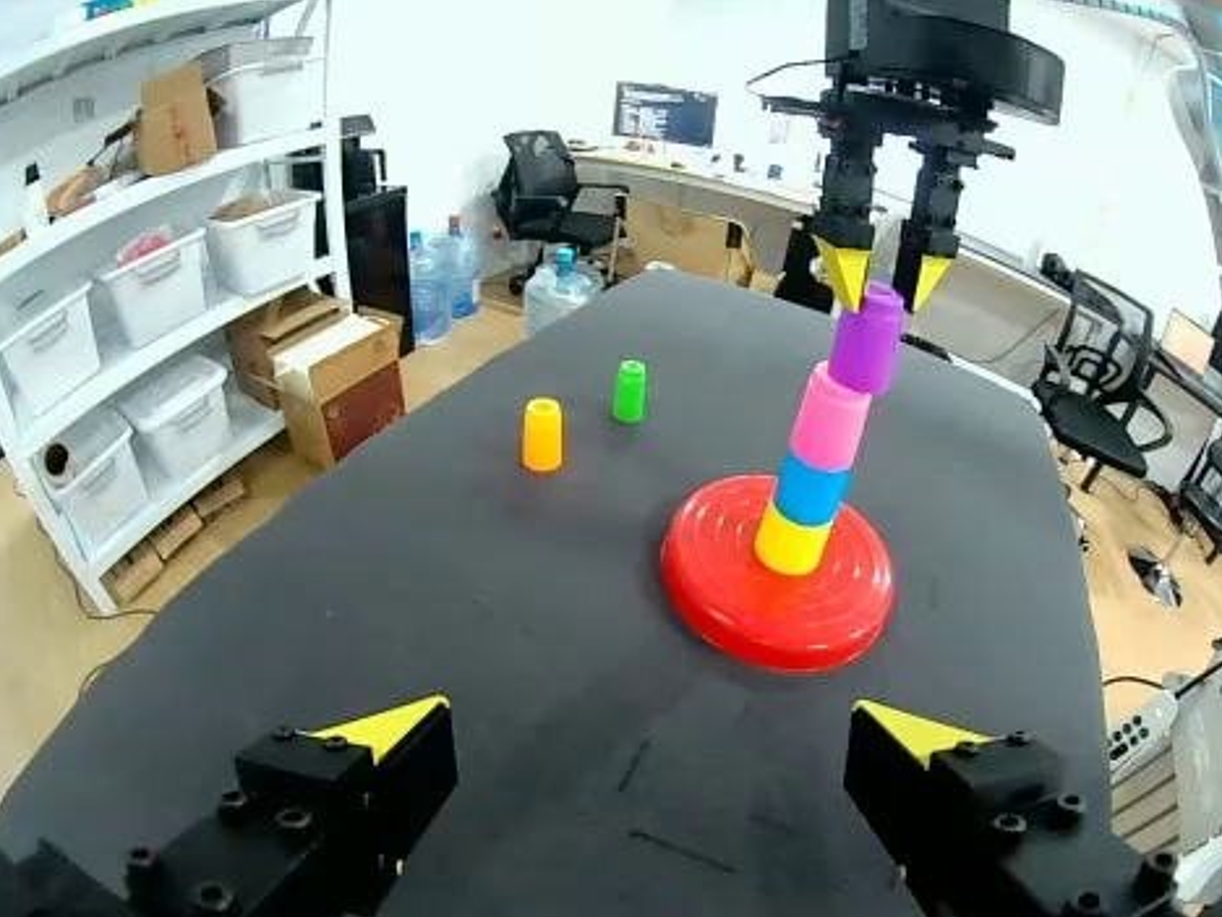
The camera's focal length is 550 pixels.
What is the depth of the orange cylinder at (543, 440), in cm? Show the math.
Physical size ≈ 6.6 cm
Opposite edges: (543, 398), (543, 474)
Size in the image = 474 − 398 = 76 px
Distance = focal length × physical size / size in the image = 550 × 6.6 / 76 = 47.8 cm
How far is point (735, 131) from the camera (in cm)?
241.6
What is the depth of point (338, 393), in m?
1.38
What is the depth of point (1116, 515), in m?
2.08
